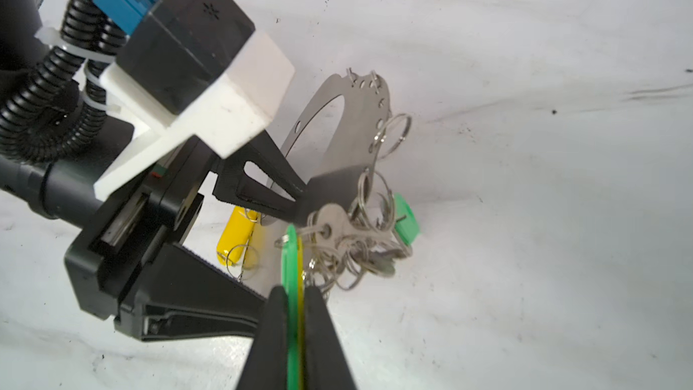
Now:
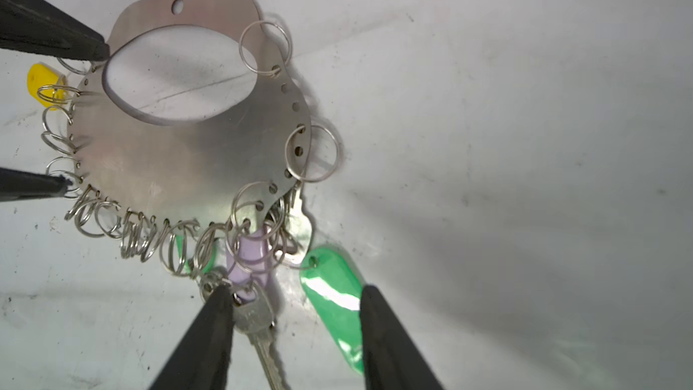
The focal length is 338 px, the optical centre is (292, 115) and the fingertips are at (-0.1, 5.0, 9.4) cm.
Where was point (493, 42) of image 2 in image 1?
[537, 229]
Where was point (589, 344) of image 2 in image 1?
out of view
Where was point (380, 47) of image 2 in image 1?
[459, 213]
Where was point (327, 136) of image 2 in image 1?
[416, 269]
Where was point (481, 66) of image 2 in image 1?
[529, 243]
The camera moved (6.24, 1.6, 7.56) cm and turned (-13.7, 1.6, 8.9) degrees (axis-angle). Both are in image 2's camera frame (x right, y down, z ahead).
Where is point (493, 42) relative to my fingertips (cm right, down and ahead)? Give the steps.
In image 1: (537, 229)
Lens distortion: small, but non-square pixels can throw off triangulation
Depth by eye ≈ 11.8 cm
Right of the camera = (x − centre x) × depth ÷ focal length = (493 − 292) × 11.8 ÷ 338 = 7.0 cm
Down from the camera = (y − centre y) × depth ÷ focal length = (42 − 115) × 11.8 ÷ 338 = -2.5 cm
From the fingertips = (right, down, depth) − fingertips = (7.0, -2.5, 11.8) − (-0.1, 5.0, 9.4) = (7.1, -7.5, 2.4) cm
Between the fingers? no
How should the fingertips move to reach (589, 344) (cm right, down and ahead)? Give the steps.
In image 1: out of view, so can't triangulate
Depth by eye ≈ 10.2 cm
Right of the camera ≈ 9.0 cm
Down from the camera ≈ 6.5 cm
From the fingertips = (right, down, depth) − fingertips = (9.0, 6.5, 10.2) − (-0.1, 5.0, 9.4) = (9.1, 1.5, 0.8) cm
Between the fingers? no
